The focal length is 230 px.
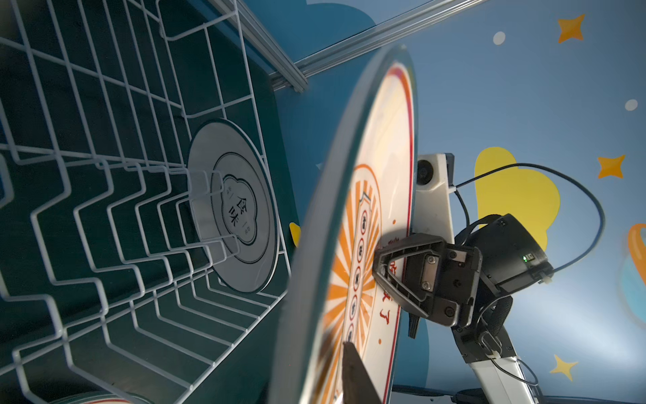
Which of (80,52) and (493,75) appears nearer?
(80,52)

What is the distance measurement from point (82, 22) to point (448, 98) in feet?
2.291

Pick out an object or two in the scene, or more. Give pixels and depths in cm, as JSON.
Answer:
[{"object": "white emblem plate", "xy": [232, 206], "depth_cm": 29.5}]

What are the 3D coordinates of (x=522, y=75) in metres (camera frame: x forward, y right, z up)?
(0.542, 0.490, 0.336)

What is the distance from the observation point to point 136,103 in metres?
0.274

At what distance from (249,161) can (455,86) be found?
0.616 meters

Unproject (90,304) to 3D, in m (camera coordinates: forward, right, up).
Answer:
(0.213, -0.216, -0.069)

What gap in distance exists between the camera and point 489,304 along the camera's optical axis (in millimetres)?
250

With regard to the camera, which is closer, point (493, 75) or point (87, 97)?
point (87, 97)

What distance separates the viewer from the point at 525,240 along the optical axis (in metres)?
0.225

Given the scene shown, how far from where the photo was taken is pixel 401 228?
189 mm

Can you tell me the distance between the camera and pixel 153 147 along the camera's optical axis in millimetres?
288

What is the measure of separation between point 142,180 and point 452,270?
1.083ft

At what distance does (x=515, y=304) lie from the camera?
61.1cm

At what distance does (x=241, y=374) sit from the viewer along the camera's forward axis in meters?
0.392

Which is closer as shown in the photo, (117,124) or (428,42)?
(117,124)

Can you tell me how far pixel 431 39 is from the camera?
0.585m

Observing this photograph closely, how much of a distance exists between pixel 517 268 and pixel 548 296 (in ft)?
1.811
